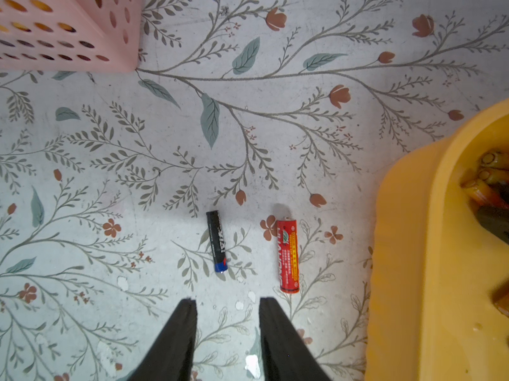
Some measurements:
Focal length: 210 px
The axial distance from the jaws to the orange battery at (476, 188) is 6.5 cm.
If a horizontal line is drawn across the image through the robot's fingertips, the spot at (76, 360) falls below it.
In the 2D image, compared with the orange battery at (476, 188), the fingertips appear lower.
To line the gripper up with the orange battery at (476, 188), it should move 16.2 cm to the right and 2.4 cm up.
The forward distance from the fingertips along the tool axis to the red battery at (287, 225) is 6.1 cm.
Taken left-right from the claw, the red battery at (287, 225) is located 3.8 cm to the right.
